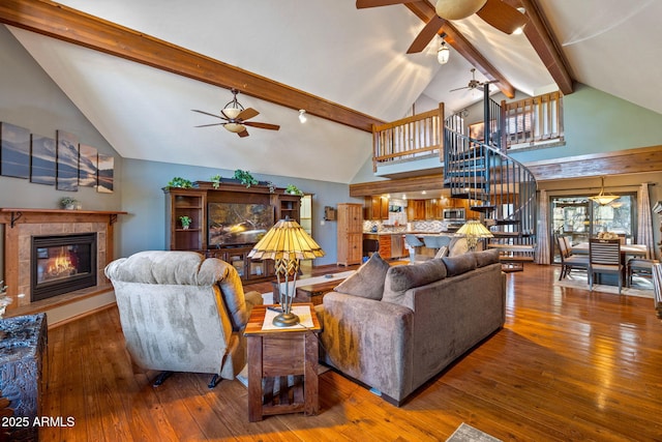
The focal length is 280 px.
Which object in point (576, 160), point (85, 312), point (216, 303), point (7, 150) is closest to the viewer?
point (216, 303)

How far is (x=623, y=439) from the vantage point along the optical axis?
1.59 metres

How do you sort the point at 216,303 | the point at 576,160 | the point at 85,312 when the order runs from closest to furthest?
the point at 216,303
the point at 85,312
the point at 576,160

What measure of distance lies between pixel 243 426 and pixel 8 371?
122cm

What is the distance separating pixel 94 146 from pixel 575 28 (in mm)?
6530

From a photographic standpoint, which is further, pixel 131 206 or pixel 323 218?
pixel 323 218

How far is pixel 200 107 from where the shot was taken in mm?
4582

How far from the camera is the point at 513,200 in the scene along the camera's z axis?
473 cm

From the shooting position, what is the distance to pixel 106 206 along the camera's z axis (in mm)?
4410

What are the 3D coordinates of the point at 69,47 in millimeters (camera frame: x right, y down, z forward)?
(-3049, -2029, 3289)

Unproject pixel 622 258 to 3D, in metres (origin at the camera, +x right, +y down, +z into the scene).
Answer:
(5.10, 0.65, 4.94)

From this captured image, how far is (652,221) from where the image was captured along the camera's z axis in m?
6.11

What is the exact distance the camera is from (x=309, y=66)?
15.7 feet

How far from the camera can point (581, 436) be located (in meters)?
1.62

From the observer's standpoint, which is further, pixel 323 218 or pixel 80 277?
pixel 323 218

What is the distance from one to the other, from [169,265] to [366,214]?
7.10 m

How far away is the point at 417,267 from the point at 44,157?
4523mm

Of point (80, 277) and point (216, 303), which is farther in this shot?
point (80, 277)

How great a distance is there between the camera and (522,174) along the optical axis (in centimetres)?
493

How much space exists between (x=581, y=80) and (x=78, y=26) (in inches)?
276

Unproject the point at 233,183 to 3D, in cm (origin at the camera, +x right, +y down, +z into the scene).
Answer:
(-191, -73, 551)

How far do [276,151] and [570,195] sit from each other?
7.51 meters

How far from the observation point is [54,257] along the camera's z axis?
365cm
